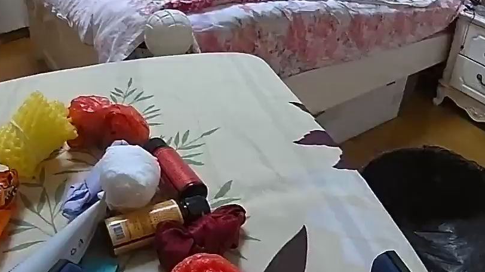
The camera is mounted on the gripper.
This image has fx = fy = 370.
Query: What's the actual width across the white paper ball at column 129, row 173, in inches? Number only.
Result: 1.6
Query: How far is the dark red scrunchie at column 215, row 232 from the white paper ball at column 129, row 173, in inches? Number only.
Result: 2.5
